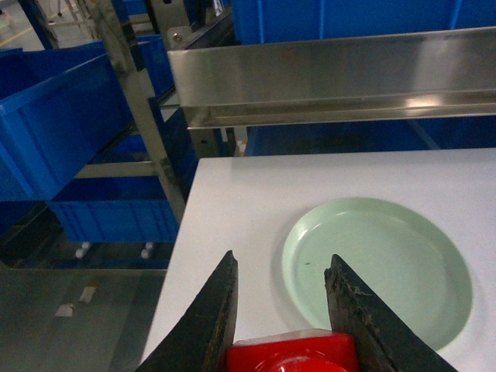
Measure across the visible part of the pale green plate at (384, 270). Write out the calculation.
Actual size ≈ 18.8 cm
Edges: (283, 249), (471, 288)
Size in the image = √((471 - 283)² + (288 - 249)²) = 192 px
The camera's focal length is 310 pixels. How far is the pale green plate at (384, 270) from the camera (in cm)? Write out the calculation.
Depth = focal length · actual size / size in the image = 310 · 18.8 / 192 = 30.4 cm
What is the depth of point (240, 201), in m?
0.427
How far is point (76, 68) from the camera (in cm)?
59.1
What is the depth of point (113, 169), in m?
0.650
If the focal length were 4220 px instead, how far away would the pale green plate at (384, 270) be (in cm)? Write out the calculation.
Depth = focal length · actual size / size in the image = 4220 · 18.8 / 192 = 413.2 cm
